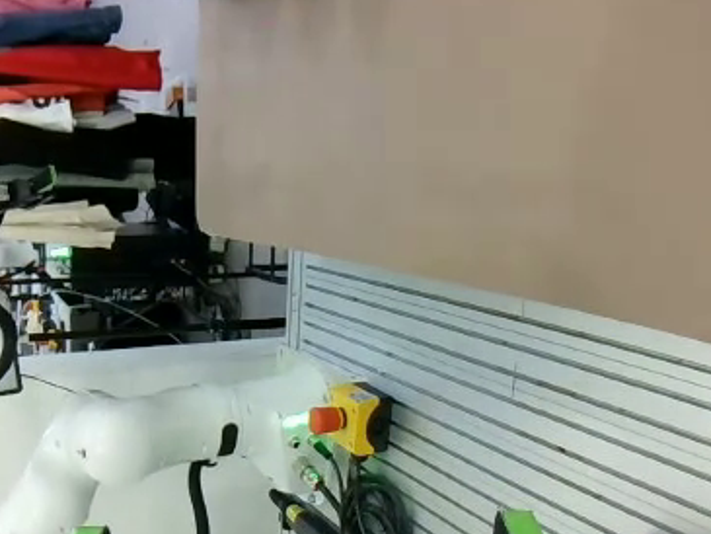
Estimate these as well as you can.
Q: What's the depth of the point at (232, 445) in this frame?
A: The camera is 96.4 centimeters from the point at (232, 445).
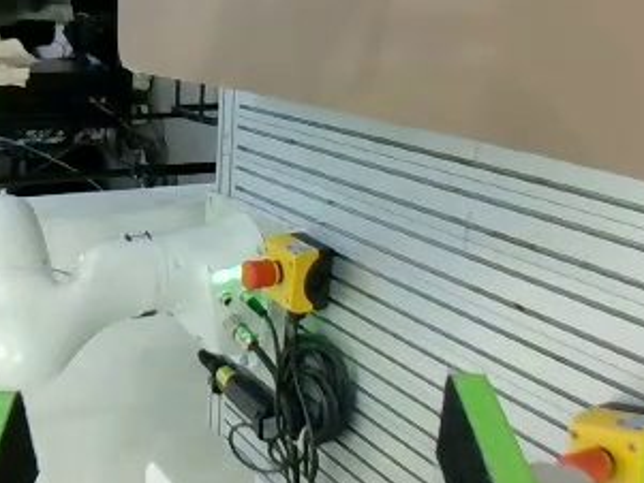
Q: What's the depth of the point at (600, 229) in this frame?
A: The camera is 62.9 centimeters from the point at (600, 229).
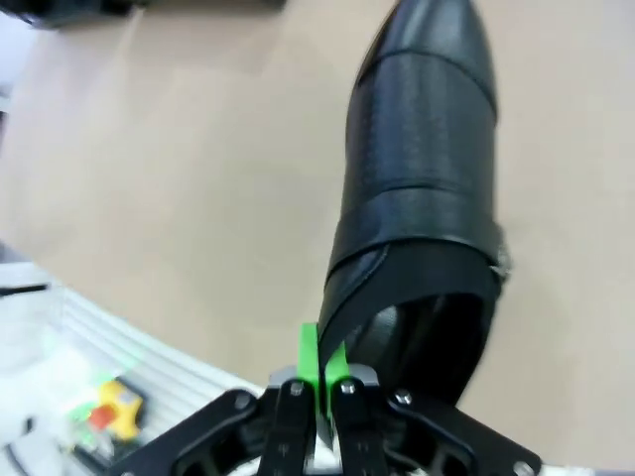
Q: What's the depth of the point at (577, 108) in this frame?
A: The camera is 25.3 centimeters from the point at (577, 108).
